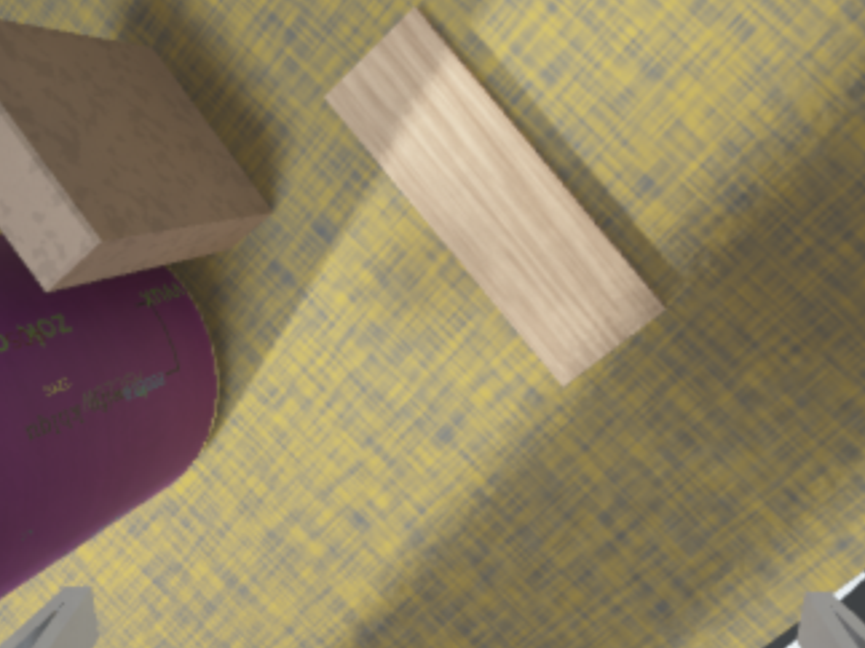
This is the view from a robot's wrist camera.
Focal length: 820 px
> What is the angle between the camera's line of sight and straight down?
21 degrees
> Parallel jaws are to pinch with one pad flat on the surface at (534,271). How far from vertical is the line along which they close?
0 degrees
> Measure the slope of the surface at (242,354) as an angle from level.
0 degrees
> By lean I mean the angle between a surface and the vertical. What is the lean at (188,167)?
0 degrees
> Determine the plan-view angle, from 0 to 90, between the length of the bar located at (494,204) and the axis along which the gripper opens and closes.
48 degrees
